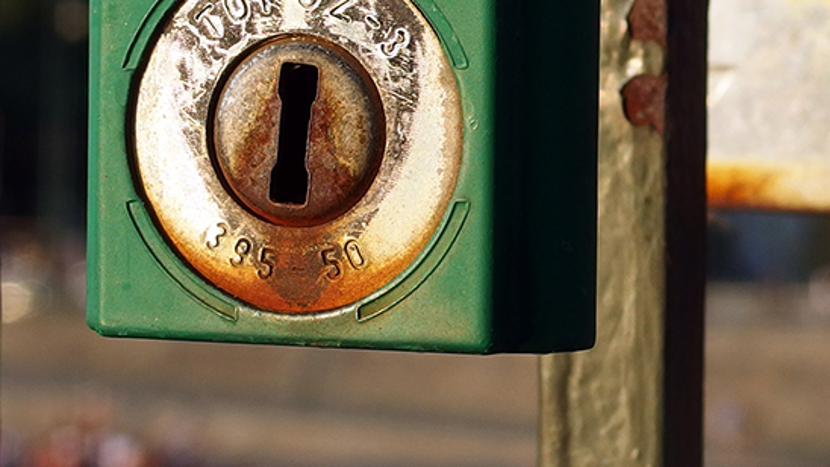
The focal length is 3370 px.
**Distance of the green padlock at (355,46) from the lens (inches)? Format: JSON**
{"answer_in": 14}

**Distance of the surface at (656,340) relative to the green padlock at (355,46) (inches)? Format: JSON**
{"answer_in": 4}

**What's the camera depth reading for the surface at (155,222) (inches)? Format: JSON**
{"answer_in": 15}

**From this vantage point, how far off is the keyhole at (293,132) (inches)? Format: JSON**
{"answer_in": 14}

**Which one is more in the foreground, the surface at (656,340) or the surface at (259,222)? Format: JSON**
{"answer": "surface at (259,222)"}

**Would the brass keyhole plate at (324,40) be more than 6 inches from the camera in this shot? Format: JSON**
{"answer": true}

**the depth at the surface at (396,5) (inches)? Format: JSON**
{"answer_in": 14}

